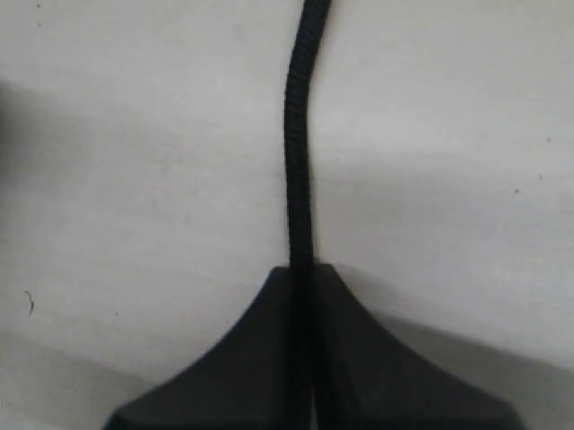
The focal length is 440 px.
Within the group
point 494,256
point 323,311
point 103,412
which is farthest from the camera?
point 103,412

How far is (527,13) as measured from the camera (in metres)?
0.111

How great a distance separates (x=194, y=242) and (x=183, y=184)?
17mm

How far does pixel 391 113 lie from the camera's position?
117 mm

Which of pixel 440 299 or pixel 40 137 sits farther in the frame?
pixel 40 137

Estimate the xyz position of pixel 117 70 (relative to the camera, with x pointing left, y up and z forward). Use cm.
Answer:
(5.0, 3.8, 13.2)

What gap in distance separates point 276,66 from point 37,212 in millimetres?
85

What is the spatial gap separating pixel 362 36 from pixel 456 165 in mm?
42

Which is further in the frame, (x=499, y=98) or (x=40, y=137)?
(x=40, y=137)

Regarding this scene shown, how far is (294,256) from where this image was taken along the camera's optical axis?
11.9cm

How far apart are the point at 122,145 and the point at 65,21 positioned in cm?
4.3

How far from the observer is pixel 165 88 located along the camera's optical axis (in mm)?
129

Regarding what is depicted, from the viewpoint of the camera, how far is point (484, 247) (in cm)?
11.2

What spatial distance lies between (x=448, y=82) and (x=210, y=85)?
6.5cm

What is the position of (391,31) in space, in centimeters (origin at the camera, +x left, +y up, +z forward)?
(-2.8, 4.4, 11.7)

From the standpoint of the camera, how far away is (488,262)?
112mm

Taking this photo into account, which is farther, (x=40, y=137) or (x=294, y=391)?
(x=40, y=137)

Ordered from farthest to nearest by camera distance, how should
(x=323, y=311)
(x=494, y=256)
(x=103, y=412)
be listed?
(x=103, y=412), (x=494, y=256), (x=323, y=311)

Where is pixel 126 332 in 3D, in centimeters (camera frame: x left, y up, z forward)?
(4.7, -4.0, 13.1)

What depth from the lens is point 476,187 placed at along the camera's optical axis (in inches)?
4.45

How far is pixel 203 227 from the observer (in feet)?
0.416

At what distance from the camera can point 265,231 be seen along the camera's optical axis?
123 mm

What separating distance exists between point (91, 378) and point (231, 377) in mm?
88
